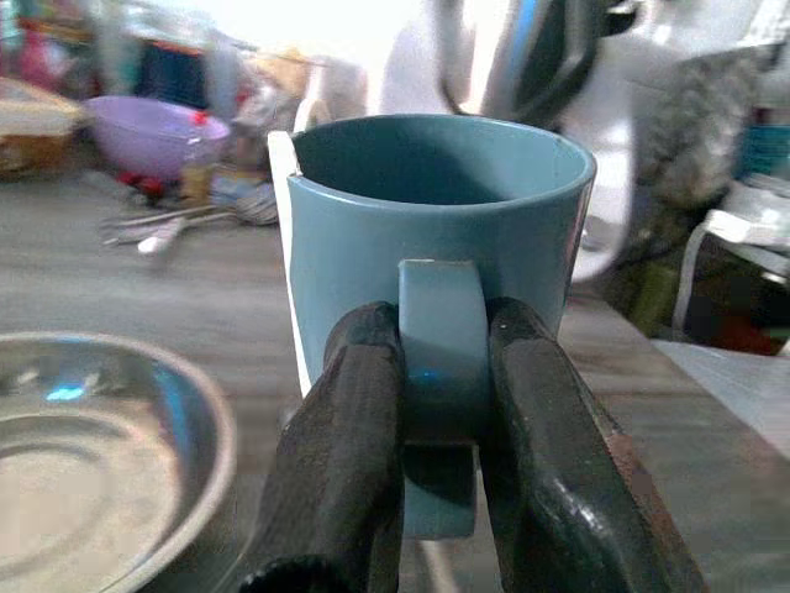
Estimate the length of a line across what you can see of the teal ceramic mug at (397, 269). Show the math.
Real size ~ 6.7 cm
Endpoints: (285, 247), (563, 303)
Size in the image = sqrt((563 - 285)**2 + (303 - 247)**2) = 284 px
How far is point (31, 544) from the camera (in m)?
0.157
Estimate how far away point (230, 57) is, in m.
0.633
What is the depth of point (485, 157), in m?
0.158
